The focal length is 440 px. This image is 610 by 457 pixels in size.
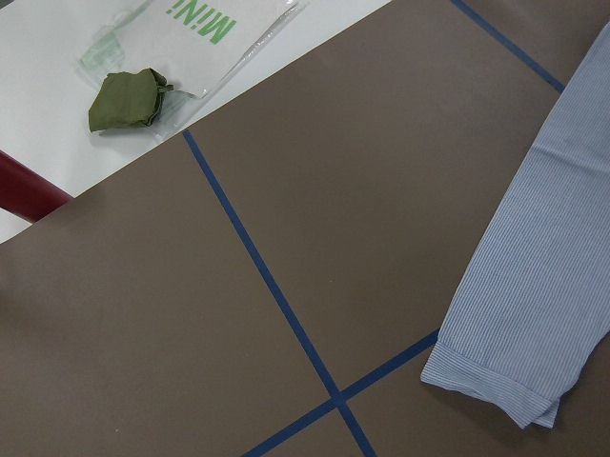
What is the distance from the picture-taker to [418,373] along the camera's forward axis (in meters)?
0.429

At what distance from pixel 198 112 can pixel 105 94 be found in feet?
0.605

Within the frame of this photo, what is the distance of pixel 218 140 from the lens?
586mm

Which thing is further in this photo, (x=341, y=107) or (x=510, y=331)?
(x=341, y=107)

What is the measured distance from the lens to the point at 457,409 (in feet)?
1.346

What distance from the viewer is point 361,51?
0.592m

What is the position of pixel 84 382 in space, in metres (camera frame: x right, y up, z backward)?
(-0.248, -0.170, -0.496)

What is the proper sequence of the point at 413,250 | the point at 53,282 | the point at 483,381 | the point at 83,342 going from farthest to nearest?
the point at 53,282 > the point at 83,342 > the point at 413,250 > the point at 483,381

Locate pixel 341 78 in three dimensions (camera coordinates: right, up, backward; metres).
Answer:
(0.048, 0.201, -0.582)

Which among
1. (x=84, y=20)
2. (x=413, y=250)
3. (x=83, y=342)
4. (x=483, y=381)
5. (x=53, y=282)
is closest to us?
(x=483, y=381)

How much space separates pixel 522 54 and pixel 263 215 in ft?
1.218

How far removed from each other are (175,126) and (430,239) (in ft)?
1.552

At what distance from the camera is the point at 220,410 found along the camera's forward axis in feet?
1.488

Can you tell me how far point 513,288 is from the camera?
0.434 meters

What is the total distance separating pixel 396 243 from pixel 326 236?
0.079 m

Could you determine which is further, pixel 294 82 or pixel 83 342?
pixel 294 82

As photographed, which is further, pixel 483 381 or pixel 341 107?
pixel 341 107

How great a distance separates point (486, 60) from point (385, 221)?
24.6 centimetres

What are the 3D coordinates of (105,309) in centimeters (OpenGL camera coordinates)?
(-23.7, -9.4, -52.5)

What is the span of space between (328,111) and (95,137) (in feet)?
1.450

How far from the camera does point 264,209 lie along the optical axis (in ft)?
1.746

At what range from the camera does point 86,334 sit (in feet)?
1.698

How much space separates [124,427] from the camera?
0.467m
